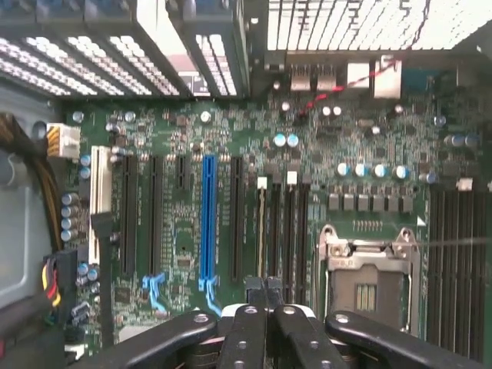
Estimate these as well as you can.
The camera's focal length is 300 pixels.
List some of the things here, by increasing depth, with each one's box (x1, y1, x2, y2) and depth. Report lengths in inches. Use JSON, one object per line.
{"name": "cylindrical capacitor", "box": [444, 134, 465, 148], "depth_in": 8.2}
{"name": "cylindrical capacitor", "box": [393, 165, 410, 180], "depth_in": 8.3}
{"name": "cylindrical capacitor", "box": [373, 164, 387, 178], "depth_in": 8.3}
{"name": "cylindrical capacitor", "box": [337, 163, 351, 177], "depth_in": 8.4}
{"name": "green computer motherboard", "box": [66, 88, 492, 357], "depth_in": 8.5}
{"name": "white expansion slot", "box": [88, 146, 112, 264], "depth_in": 8.6}
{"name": "black expansion slot", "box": [230, 156, 244, 281], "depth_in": 8.6}
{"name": "blue expansion slot", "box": [199, 155, 218, 291], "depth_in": 8.7}
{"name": "black expansion slot", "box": [295, 175, 311, 304], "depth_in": 8.7}
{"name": "cylindrical capacitor", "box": [105, 123, 121, 135], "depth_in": 8.7}
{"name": "black memory slot", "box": [282, 185, 296, 304], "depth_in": 8.7}
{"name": "black expansion slot", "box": [268, 173, 281, 276], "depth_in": 8.7}
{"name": "black expansion slot", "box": [148, 156, 164, 276], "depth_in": 8.8}
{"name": "black expansion slot", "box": [120, 155, 138, 276], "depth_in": 8.8}
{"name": "cylindrical capacitor", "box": [79, 167, 91, 180], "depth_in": 8.9}
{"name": "cylindrical capacitor", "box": [80, 155, 91, 166], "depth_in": 8.9}
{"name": "cylindrical capacitor", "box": [61, 229, 78, 242], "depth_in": 8.9}
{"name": "cylindrical capacitor", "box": [61, 205, 78, 218], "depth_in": 8.9}
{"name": "cylindrical capacitor", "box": [61, 218, 78, 230], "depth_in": 8.9}
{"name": "cylindrical capacitor", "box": [62, 193, 79, 206], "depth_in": 8.9}

